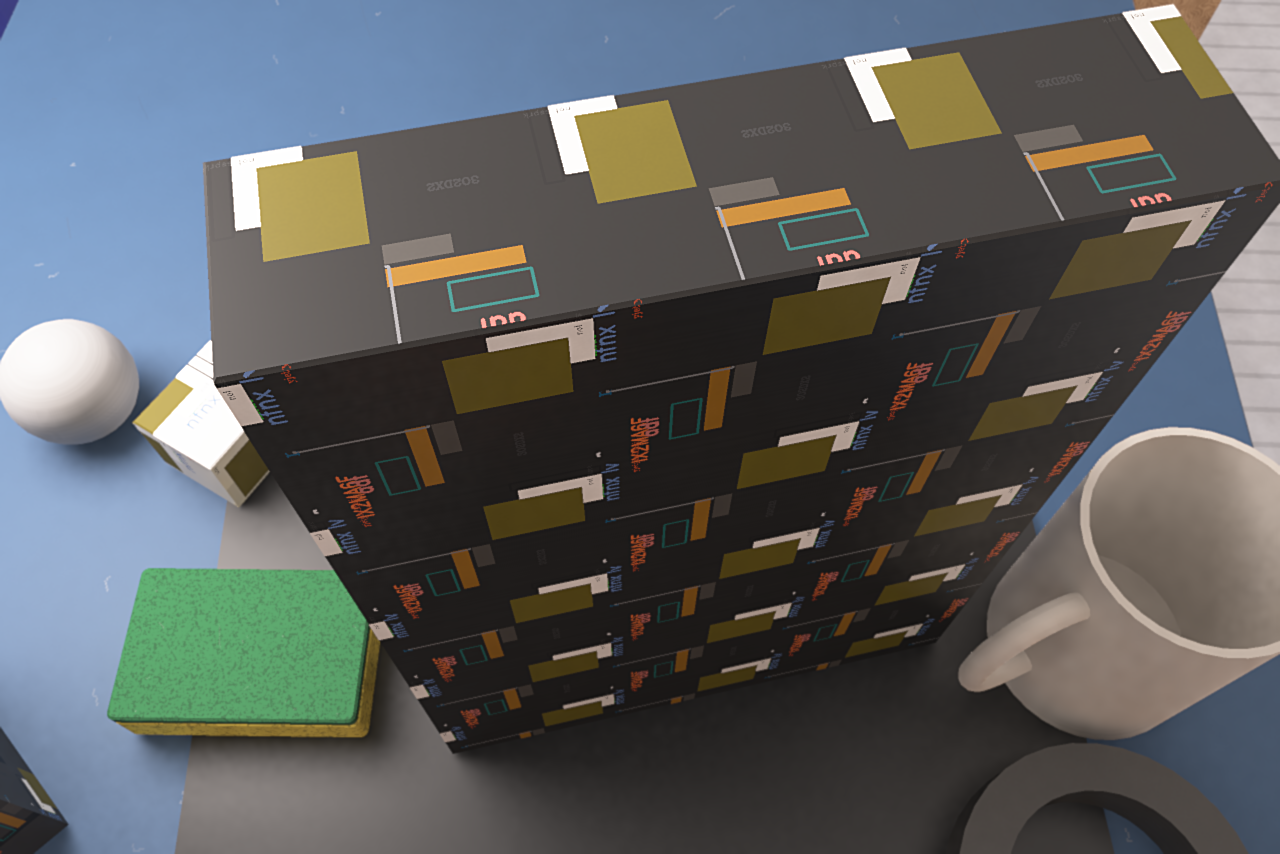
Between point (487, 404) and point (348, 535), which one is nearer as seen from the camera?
point (487, 404)

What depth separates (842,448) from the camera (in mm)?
270

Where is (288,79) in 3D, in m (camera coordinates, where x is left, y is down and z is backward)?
(0.203, -0.201, -0.628)

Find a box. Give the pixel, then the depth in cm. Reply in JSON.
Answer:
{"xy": [718, 351], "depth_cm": 21.7}

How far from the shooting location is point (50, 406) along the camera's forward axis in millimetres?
469

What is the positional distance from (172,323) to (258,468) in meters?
0.108

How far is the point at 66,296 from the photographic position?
21.73 inches

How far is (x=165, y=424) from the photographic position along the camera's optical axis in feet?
1.536

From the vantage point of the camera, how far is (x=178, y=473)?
504 millimetres

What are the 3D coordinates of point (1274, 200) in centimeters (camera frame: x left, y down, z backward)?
(-12.6, -4.5, -21.6)

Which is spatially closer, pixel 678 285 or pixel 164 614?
pixel 678 285

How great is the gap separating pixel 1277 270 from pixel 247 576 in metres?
1.669

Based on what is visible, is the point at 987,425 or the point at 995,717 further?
the point at 995,717

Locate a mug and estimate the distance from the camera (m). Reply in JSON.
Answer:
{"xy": [1168, 560], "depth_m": 0.454}

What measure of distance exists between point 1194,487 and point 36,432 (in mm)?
482

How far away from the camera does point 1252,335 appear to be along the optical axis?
1.585 metres

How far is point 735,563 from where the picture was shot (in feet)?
1.062

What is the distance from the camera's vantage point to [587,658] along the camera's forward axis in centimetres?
37.1

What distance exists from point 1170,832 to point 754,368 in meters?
0.305
